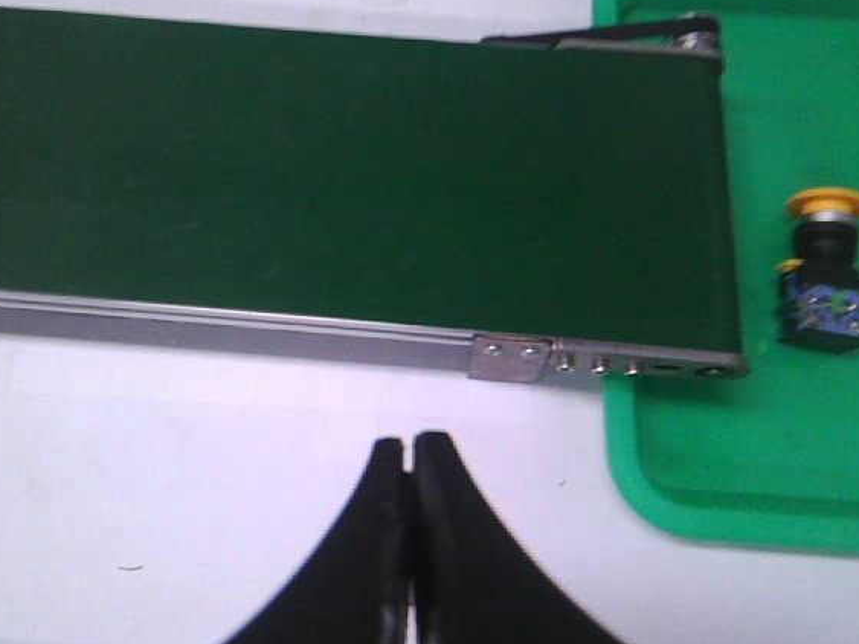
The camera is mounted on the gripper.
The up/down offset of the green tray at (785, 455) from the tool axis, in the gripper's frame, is 12.8 centimeters down.
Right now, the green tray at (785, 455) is 30.0 centimeters from the gripper tips.
